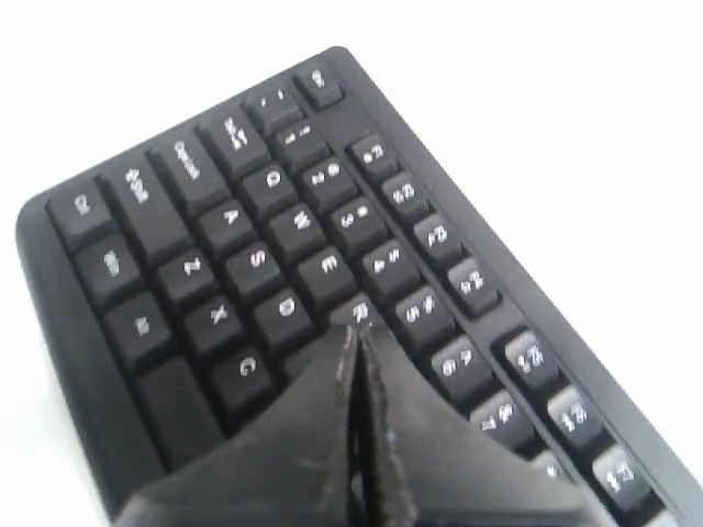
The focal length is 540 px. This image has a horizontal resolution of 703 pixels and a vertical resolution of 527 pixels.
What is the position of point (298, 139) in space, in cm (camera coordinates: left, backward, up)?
(1.9, -19.5, 3.7)

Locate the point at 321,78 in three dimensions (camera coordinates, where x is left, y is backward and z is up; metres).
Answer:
(0.011, -0.206, 0.062)

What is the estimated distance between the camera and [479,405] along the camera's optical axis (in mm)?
159

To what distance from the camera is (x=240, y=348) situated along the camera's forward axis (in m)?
0.166

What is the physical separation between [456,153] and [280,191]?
7.7 cm

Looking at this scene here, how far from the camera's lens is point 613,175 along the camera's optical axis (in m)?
0.217

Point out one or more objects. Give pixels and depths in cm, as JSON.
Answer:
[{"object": "letter keys", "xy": [255, 262], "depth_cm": 17.6}]

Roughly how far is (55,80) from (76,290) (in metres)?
0.103

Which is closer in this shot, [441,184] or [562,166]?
[441,184]

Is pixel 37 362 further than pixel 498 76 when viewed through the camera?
No

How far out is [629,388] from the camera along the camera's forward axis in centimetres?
18.4

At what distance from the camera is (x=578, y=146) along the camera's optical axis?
0.222 meters

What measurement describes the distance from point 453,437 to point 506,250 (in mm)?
117

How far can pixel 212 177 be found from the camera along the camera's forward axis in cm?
18.9

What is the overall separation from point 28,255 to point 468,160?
0.537 feet

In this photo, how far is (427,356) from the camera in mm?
165

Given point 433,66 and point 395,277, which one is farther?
point 433,66

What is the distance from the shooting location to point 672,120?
0.751ft
